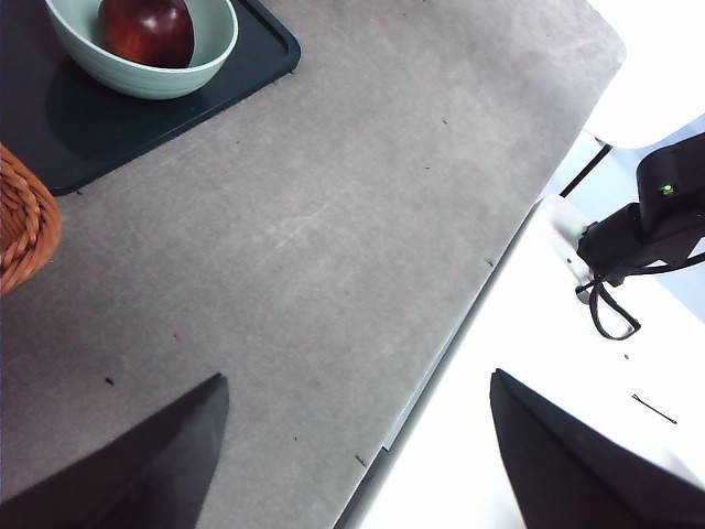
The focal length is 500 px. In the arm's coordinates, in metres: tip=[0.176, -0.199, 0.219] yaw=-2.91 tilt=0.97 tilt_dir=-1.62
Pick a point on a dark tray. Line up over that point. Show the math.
Dark tray: at (69, 127)
Going straight down, the gripper lands at: (225, 495)
Offset right in the picture ≈ -0.136 m
Offset up in the picture ≈ 0.212 m
Picture right, in the arm's axes = (cos(yaw), sin(yaw)) = (cos(-2.91), sin(-2.91)) = (-0.973, -0.230)
Picture up, in the arm's axes = (-sin(yaw), cos(yaw)) = (0.230, -0.973)
Move = offset right × picture right + offset up × picture up = -0.136 × (-0.973, -0.230) + 0.212 × (0.230, -0.973) = (0.181, -0.175) m
Goal = tip + move = (0.176, -0.199) + (0.181, -0.175) = (0.357, -0.374) m
Length of the move = √(0.181² + (-0.175)²) = 0.252 m
Already lined up (within 0.02 m)? 0.252 ≥ 0.02, so no
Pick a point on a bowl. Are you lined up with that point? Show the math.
Bowl: at (84, 41)
Going straight down, the gripper lands at: (225, 495)
Offset right in the picture ≈ -0.131 m
Offset up in the picture ≈ 0.234 m
Picture right, in the arm's axes = (cos(yaw), sin(yaw)) = (cos(-2.91), sin(-2.91)) = (-0.973, -0.230)
Picture up, in the arm's axes = (-sin(yaw), cos(yaw)) = (0.230, -0.973)
Move = offset right × picture right + offset up × picture up = -0.131 × (-0.973, -0.230) + 0.234 × (0.230, -0.973) = (0.181, -0.198) m
Goal = tip + move = (0.176, -0.199) + (0.181, -0.198) = (0.357, -0.397) m
Length of the move = √(0.181² + (-0.198)²) = 0.268 m
Lined up (within 0.02 m)? 0.268 ≥ 0.02, so no
